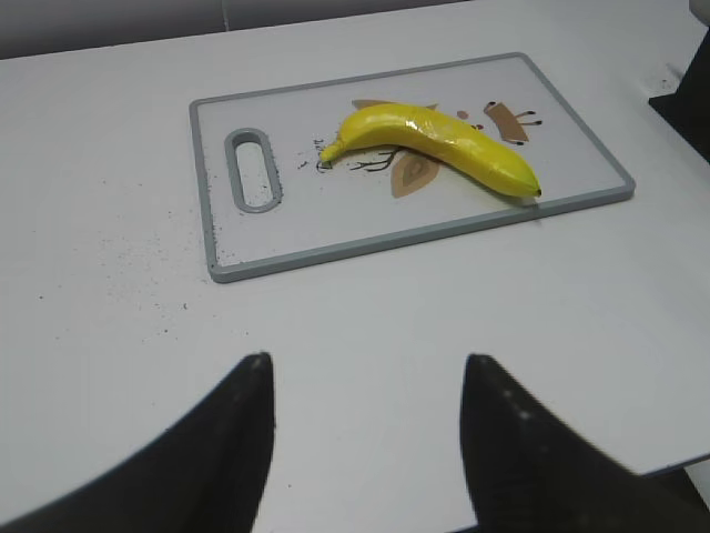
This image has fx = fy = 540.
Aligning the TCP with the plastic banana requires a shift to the right.
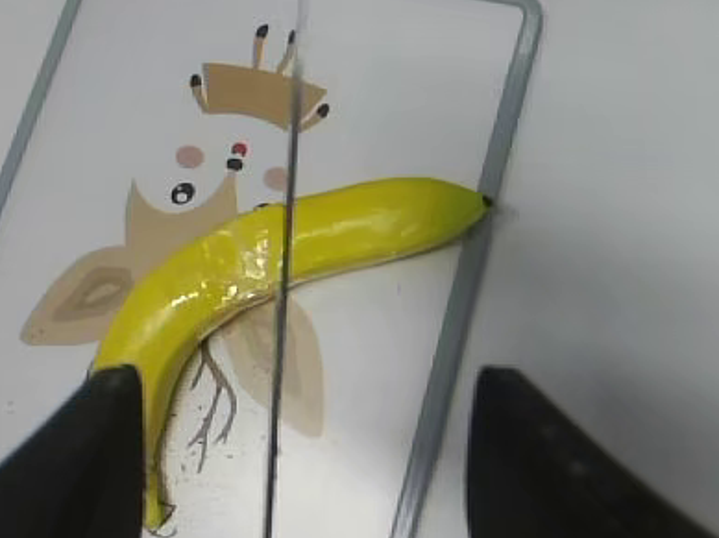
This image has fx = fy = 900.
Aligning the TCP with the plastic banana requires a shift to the right.
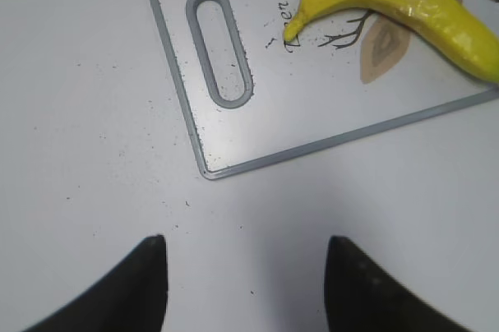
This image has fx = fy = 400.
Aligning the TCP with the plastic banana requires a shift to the right.
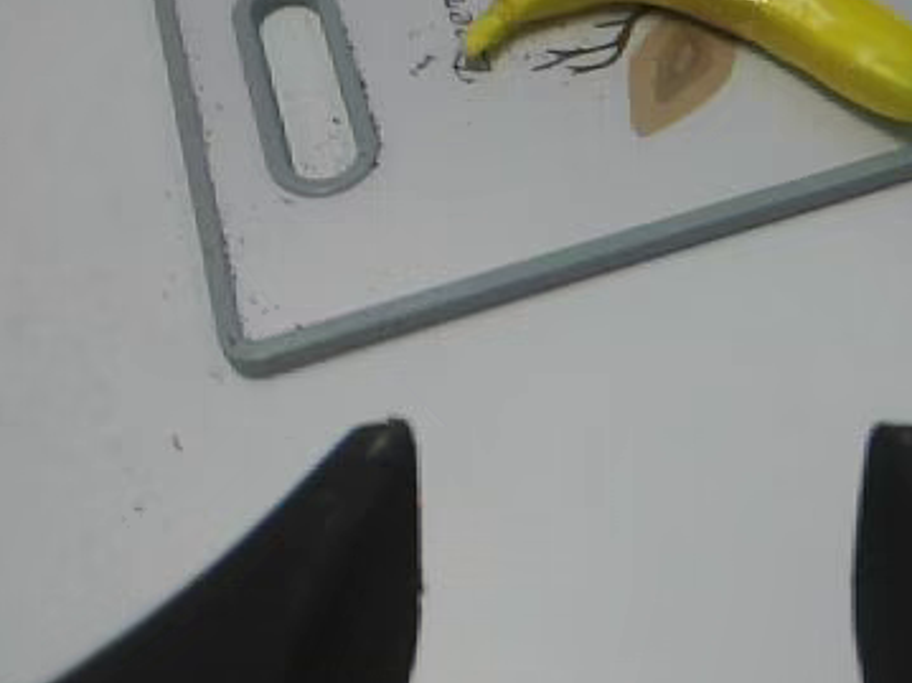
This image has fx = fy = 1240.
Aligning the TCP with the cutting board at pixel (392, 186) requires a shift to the left.
